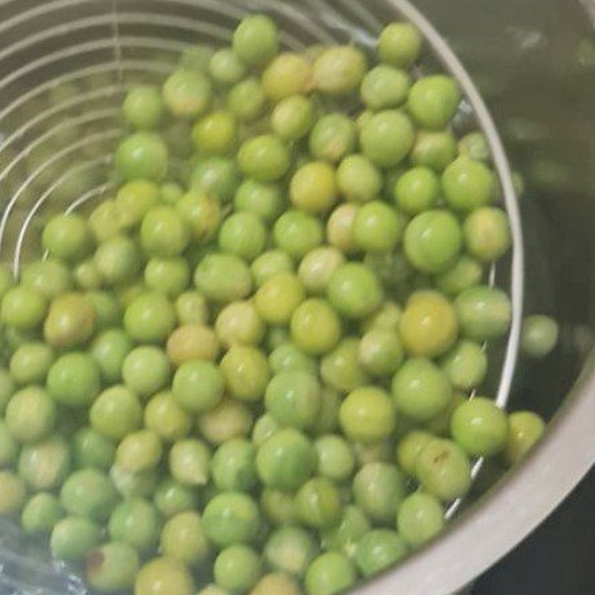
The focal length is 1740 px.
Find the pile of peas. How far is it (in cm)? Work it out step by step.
Position in the image: (254, 338)
Endpoints: (87, 576), (449, 79)
Size in pixels = sqrt((449 - 87)^2 + (576 - 79)^2) = 615 px
Real size: about 10.2 cm
Distance from the camera = focal length * real size / size in pixels = 1740 * 10.2 / 615 = 28.9 cm
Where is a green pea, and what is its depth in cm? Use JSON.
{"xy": [421, 390], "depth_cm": 27.5}
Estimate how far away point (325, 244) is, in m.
0.30
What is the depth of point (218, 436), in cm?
28.9
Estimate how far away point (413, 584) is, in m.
0.21
